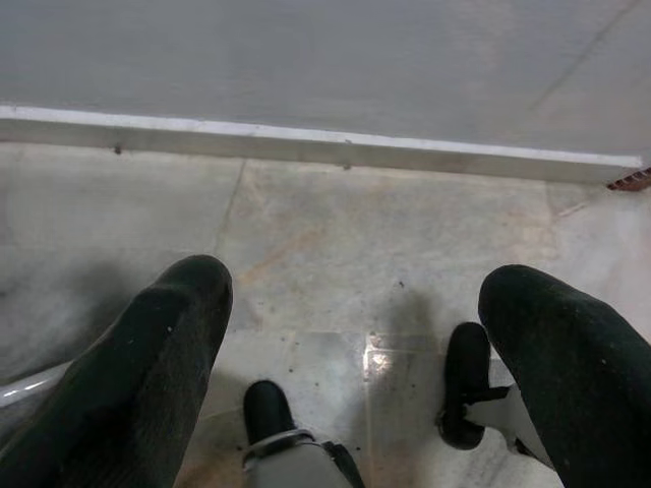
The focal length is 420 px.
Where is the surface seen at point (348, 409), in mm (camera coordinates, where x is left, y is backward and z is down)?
(-32, -651, 267)

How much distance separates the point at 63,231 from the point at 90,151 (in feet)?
0.460

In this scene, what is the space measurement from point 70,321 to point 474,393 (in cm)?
62.9

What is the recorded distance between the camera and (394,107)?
570mm

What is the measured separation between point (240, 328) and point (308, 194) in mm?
250

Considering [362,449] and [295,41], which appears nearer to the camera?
[295,41]

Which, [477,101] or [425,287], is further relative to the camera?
[425,287]

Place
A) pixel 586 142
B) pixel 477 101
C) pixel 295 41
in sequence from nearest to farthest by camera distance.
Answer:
pixel 295 41
pixel 477 101
pixel 586 142

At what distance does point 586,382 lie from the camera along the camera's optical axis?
6.7 centimetres

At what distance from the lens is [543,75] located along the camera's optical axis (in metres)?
0.500

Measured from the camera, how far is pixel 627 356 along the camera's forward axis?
0.205ft

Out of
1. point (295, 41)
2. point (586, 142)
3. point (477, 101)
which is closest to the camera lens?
point (295, 41)

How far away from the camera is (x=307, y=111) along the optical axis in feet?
1.917

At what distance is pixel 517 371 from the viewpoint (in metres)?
0.089

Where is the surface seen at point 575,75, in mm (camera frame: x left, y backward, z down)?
(-298, -499, -197)

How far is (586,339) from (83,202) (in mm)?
765

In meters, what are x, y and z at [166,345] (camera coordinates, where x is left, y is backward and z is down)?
(0.025, -0.065, 0.017)

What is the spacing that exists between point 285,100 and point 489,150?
345mm

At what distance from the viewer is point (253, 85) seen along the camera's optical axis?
533mm

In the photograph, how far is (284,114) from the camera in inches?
23.44

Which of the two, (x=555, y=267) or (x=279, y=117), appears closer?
(x=279, y=117)

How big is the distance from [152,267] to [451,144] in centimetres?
52.1

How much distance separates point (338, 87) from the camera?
1.744 feet
